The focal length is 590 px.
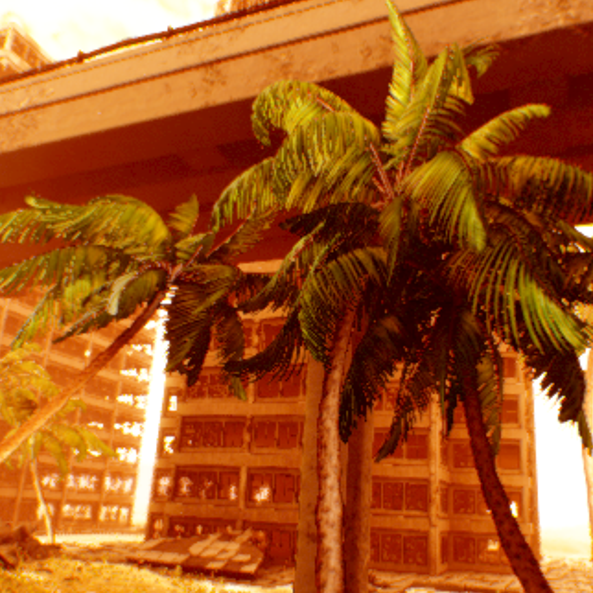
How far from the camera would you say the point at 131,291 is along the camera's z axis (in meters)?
11.7

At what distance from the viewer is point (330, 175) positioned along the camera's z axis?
32.7 feet

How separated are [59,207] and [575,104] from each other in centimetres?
1576

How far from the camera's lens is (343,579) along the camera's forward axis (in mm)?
6861

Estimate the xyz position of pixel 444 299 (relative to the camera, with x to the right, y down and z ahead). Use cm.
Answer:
(277, 8, 1083)

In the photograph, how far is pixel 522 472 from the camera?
121ft

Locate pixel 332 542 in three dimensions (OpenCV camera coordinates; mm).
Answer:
(455, 3061, 7079)

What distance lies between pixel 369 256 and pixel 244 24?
44.9 ft

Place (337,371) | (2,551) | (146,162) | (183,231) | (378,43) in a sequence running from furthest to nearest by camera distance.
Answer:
1. (146,162)
2. (2,551)
3. (378,43)
4. (183,231)
5. (337,371)

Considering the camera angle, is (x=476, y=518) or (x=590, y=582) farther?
(x=476, y=518)

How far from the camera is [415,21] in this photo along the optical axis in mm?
17468

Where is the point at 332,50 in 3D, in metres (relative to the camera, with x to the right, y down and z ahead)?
(1.14, -7.36, 18.42)

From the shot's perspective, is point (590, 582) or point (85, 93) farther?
point (590, 582)

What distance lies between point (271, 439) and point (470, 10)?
38.4 metres

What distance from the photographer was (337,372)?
28.8ft

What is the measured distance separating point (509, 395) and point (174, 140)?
92.4 feet

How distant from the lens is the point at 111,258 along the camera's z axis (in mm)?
12926

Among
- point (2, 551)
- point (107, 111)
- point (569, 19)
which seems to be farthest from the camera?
point (107, 111)

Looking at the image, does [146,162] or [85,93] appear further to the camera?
[146,162]

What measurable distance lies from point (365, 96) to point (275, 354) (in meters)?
10.2

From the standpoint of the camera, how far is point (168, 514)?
3460 centimetres

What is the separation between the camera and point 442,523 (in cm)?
3509

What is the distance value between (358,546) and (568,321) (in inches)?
627
